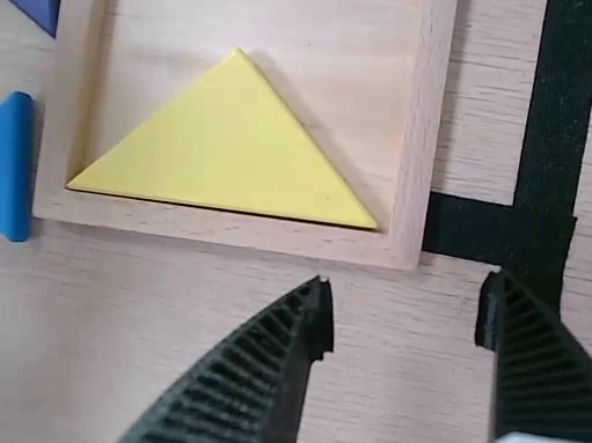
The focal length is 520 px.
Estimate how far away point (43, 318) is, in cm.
17.3
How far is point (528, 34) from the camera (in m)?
0.162
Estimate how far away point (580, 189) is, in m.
0.161
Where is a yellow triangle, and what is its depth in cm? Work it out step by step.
Pixel: (233, 150)
Edges: (223, 210), (244, 53)
Apparent size = √((244 - 223)² + (210 - 53)²) = 158 px
Real size ≈ 4.8 cm
Distance = focal length × real size / apparent size = 520 × 4.8 / 158 = 15.8 cm
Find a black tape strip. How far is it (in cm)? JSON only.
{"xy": [568, 105], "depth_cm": 16.1}
